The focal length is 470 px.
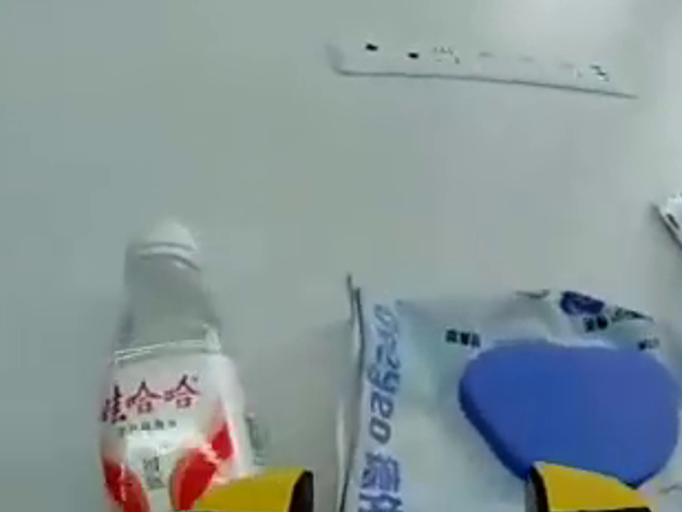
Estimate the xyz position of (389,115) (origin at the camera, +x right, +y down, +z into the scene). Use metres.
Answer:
(0.030, -0.093, 0.297)

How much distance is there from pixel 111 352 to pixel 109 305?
0.02 metres

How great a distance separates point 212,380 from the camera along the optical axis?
135 millimetres

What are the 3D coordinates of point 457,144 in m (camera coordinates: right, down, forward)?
(0.074, -0.072, 0.287)

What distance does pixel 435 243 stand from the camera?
239 mm

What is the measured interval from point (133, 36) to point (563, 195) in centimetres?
36.2

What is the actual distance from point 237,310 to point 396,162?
0.13 m

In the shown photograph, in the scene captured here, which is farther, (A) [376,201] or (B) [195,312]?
(A) [376,201]

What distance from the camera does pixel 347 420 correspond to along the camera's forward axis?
0.598 ft

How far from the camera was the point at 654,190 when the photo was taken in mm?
290

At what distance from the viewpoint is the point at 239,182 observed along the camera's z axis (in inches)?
9.93

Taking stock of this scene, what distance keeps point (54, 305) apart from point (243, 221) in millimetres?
109

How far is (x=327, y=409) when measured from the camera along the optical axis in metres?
0.19

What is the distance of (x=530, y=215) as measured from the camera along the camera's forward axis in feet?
0.85

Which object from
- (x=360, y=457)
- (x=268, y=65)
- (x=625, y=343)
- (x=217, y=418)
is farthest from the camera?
(x=268, y=65)

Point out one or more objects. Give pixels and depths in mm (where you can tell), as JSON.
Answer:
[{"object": "white power strip", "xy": [484, 69], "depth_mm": 348}, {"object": "water bottle", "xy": [168, 404]}]

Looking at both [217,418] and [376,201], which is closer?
[217,418]

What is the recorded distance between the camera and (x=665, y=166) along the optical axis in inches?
12.19
